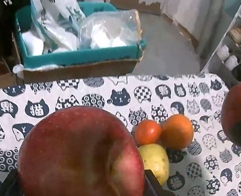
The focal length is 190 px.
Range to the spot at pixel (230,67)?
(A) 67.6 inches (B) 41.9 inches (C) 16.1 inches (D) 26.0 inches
B
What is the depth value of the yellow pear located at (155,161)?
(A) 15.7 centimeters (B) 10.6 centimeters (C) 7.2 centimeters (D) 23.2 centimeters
D
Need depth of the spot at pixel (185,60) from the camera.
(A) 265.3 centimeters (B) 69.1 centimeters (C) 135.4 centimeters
C
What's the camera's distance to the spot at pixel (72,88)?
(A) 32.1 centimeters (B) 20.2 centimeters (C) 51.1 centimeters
A
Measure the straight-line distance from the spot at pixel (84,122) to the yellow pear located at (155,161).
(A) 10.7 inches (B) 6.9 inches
B
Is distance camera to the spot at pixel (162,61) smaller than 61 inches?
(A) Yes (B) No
A
